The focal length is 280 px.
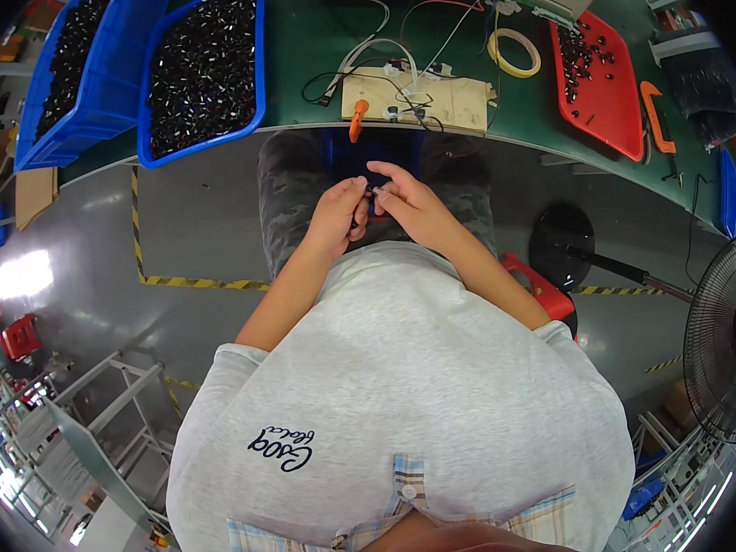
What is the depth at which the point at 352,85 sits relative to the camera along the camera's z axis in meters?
0.316

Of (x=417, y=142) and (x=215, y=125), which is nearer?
(x=215, y=125)

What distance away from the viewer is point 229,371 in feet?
1.026

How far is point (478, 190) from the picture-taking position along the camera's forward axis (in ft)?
2.028

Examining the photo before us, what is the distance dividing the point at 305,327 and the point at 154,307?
136.8cm

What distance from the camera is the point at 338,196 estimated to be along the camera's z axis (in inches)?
15.59

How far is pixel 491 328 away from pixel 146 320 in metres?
1.708

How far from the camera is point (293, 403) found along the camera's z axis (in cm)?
24.2

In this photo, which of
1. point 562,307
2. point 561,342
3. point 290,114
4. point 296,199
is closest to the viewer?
point 561,342

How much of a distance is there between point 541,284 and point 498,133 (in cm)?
63.8

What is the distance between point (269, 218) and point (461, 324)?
0.415 metres

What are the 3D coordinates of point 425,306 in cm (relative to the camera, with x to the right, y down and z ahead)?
(6.7, 3.5, 32.4)

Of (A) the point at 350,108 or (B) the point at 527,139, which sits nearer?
(A) the point at 350,108

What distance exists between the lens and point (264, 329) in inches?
15.11

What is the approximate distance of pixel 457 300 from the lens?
1.200 feet

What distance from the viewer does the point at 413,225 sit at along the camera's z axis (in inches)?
14.12

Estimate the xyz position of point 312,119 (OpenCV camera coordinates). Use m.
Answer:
(-0.076, -0.217, 0.343)

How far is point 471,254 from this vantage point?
0.367 meters

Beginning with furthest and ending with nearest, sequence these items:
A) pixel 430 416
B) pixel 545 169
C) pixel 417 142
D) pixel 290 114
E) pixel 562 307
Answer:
pixel 545 169
pixel 417 142
pixel 562 307
pixel 290 114
pixel 430 416

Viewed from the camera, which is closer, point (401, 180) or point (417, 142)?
point (401, 180)

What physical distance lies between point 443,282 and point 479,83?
299mm

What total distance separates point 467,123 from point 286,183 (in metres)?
0.358

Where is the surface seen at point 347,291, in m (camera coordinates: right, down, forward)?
(-0.028, 0.022, 0.400)
